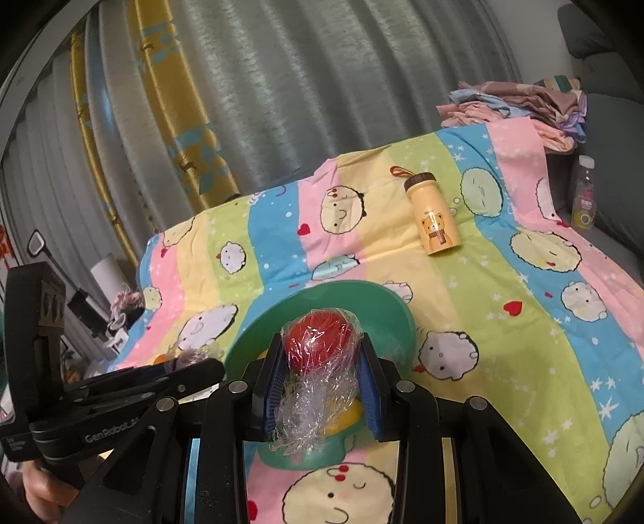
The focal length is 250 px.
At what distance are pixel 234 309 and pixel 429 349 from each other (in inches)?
15.93

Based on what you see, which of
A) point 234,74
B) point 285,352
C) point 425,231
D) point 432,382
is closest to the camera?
point 285,352

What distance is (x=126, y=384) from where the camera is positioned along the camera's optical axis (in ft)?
0.446

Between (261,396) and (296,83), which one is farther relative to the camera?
(296,83)

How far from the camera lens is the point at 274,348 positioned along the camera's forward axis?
4.10 inches

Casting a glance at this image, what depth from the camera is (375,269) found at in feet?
1.463

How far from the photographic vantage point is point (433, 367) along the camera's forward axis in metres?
0.232

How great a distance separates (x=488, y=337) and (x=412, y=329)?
12.3cm

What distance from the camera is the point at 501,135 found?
1.162ft

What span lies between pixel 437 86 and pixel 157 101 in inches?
45.69

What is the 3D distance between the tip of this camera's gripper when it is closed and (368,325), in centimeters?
18.1

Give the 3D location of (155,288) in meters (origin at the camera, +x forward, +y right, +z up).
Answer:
(0.630, -0.498, -0.040)

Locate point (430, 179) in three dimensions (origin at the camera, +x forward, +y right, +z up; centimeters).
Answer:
(38.2, 19.3, 16.7)

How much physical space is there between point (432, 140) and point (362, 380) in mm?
531

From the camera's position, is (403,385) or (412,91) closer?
(403,385)

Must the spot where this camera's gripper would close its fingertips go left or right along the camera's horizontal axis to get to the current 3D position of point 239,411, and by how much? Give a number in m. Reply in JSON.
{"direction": "left", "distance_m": 0.028}

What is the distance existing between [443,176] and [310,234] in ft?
0.975

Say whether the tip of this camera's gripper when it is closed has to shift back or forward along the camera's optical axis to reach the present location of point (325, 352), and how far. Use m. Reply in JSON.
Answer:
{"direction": "back", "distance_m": 0.030}

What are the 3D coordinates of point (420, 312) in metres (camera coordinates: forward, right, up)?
(0.308, 0.133, -0.048)

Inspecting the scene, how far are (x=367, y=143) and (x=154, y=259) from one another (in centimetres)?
85.3

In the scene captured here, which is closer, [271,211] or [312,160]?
[271,211]

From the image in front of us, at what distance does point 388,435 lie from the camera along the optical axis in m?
0.065

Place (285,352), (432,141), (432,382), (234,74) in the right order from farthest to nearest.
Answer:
(234,74)
(432,141)
(432,382)
(285,352)

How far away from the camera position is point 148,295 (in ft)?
2.092

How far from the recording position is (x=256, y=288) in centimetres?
57.2

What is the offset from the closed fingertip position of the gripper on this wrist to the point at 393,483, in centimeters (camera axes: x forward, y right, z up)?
(1.6, 6.0, -13.6)

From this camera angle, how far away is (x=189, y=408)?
0.218ft
